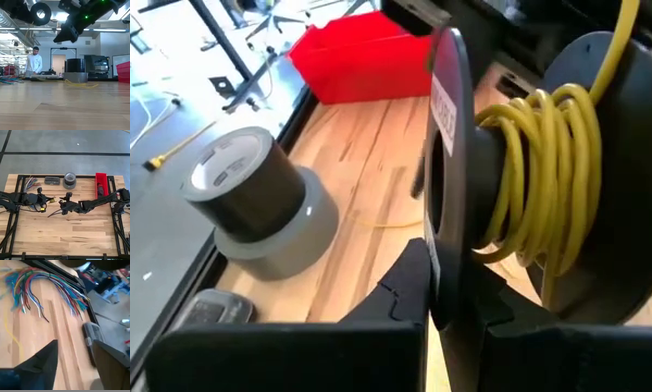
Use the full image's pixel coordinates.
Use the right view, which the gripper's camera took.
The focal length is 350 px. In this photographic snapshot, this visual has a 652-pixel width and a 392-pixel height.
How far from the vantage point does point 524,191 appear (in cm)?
9.8

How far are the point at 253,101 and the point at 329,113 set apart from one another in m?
2.407

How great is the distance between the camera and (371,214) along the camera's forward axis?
41.9 cm

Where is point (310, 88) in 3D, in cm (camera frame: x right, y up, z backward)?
(-14.5, 19.3, -63.7)

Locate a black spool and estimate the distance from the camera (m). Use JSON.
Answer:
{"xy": [632, 174], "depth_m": 0.087}

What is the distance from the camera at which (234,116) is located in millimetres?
2647

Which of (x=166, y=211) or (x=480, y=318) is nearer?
(x=480, y=318)

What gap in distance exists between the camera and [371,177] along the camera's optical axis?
463 millimetres

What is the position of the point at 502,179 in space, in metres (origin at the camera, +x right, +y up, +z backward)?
(0.031, 0.005, -0.098)

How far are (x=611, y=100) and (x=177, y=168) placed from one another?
273.4cm

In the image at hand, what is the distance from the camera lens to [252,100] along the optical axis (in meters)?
2.753

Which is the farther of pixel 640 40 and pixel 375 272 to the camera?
pixel 375 272

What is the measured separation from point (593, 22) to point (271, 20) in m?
3.692

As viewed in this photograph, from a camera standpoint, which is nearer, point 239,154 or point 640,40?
point 640,40

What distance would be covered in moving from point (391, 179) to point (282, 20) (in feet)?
11.266

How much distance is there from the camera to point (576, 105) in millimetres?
98

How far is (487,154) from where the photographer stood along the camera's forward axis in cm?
10.0

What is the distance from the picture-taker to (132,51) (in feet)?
11.658
